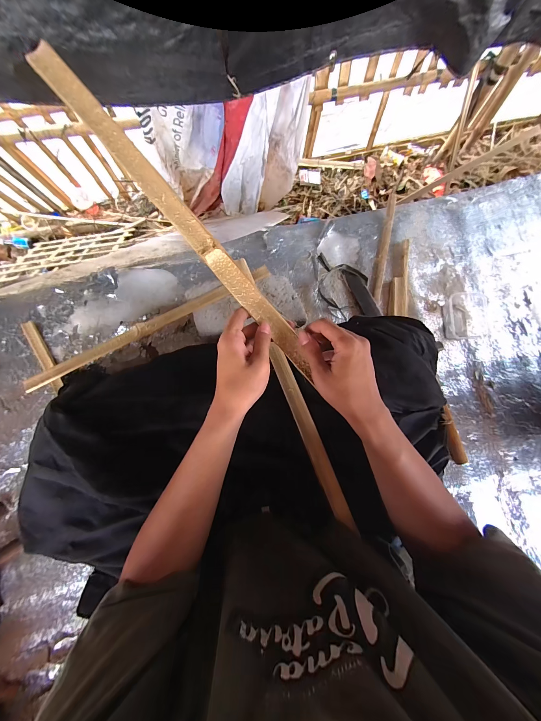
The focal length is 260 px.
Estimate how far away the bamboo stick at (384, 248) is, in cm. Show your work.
Opposite edges: (393, 192), (375, 301)
Physical size ≈ 27.4 cm
Apparent size = √((393 − 375)² + (301 − 192)²) = 110 px
Depth = focal length × physical size ÷ apparent size = 260 × 27.4 ÷ 110 = 64.8 cm
